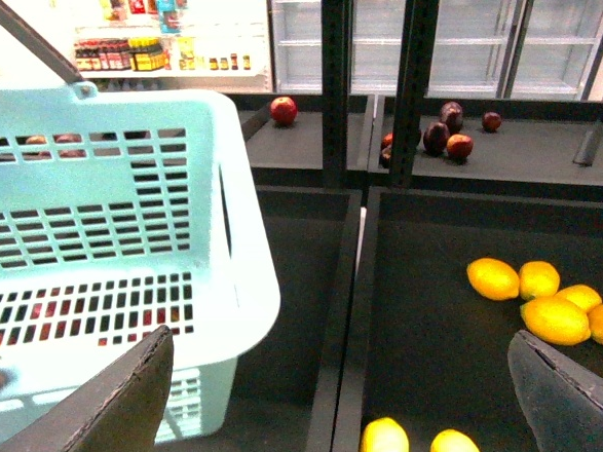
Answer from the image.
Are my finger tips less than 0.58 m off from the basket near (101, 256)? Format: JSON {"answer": true}
